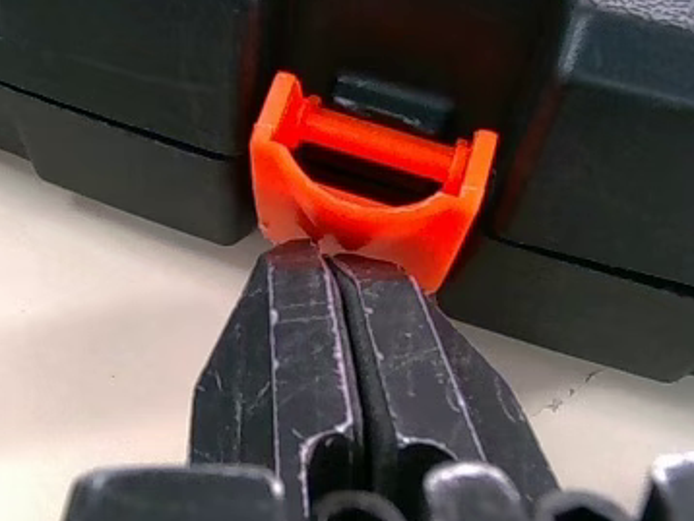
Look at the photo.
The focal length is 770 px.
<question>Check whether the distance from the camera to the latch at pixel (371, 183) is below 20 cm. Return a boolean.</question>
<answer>true</answer>
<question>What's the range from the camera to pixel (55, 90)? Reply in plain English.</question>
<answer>Judging by eye, pixel (55, 90) is 11.2 cm from the camera.</answer>
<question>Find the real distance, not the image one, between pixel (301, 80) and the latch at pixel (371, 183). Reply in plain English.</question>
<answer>The segment joining pixel (301, 80) and the latch at pixel (371, 183) has a length of 1.8 cm.</answer>
